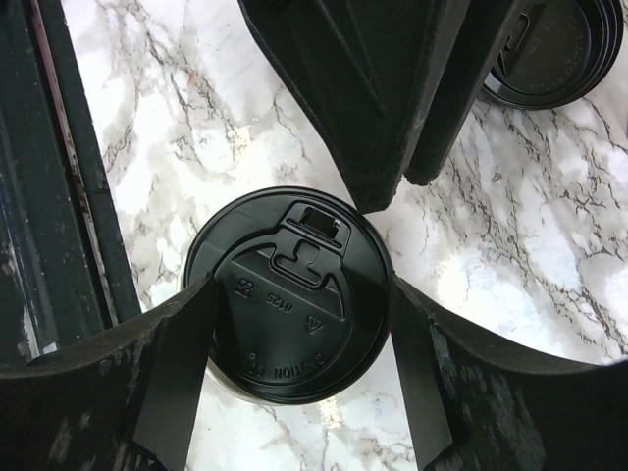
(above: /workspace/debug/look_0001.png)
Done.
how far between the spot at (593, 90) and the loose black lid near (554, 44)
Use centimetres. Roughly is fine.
4
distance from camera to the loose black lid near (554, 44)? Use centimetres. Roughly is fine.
24
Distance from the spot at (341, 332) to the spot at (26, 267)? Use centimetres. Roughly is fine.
30
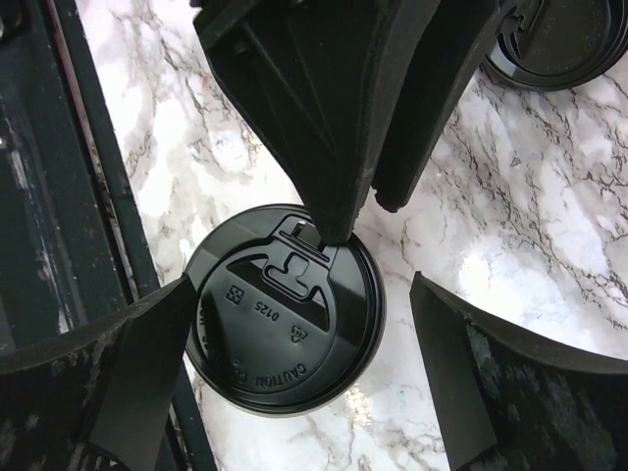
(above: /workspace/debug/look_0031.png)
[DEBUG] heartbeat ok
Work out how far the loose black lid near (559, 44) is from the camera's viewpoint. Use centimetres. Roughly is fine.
23
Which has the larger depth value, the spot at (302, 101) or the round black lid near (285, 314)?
round black lid near (285, 314)
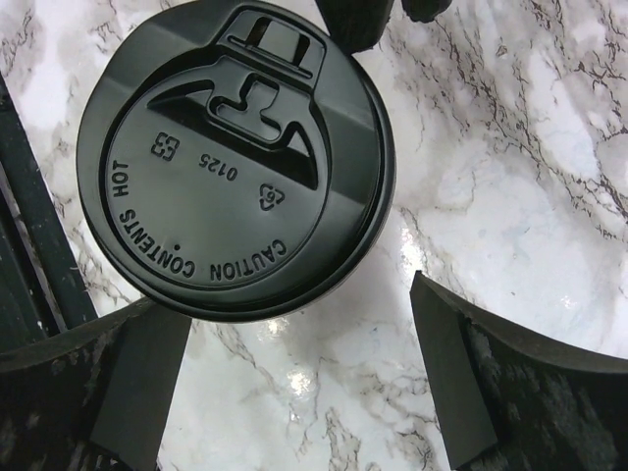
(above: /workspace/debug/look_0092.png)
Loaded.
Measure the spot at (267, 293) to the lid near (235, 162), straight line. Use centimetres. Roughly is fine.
3
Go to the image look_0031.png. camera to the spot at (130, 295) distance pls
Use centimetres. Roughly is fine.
32
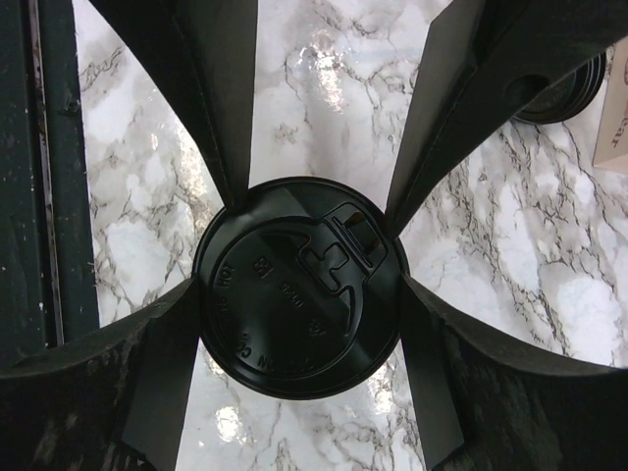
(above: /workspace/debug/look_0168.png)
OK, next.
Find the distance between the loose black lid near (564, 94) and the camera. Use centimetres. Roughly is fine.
27
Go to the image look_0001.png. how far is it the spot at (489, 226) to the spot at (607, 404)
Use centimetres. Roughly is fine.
23
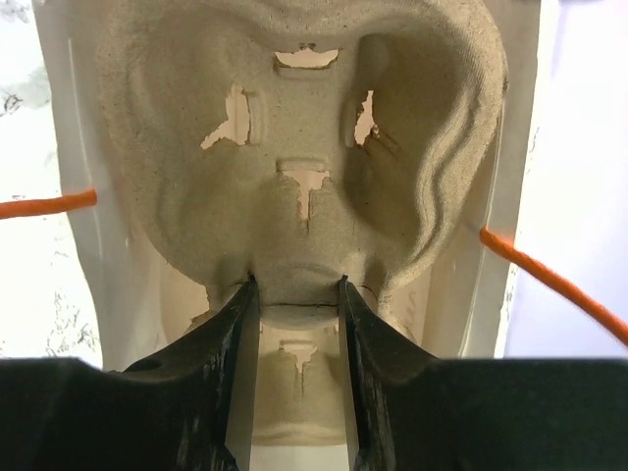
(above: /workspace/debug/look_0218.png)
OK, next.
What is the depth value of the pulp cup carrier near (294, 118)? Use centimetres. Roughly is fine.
14
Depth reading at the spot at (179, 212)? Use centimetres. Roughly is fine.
12
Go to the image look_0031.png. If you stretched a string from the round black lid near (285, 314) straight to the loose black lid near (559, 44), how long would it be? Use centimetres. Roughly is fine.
23
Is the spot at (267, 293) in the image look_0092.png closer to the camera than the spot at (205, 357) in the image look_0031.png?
Yes
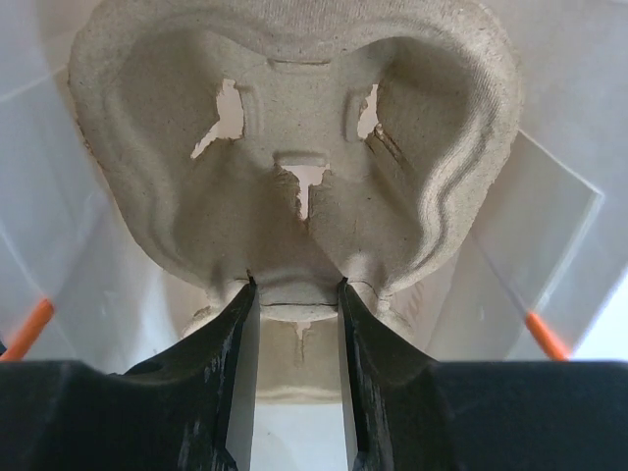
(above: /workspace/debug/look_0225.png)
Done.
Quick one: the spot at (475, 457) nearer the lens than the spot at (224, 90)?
Yes
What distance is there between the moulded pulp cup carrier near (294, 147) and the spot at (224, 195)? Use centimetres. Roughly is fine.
3
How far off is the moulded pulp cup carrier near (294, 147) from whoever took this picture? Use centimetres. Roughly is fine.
14
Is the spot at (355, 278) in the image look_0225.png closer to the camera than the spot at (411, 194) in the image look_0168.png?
No
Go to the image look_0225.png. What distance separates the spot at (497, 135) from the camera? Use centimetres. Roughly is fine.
9
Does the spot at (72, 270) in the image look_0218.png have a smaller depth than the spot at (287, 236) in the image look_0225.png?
No
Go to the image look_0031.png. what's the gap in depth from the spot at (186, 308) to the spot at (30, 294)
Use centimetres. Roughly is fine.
20
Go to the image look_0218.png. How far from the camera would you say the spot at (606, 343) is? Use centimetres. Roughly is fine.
51
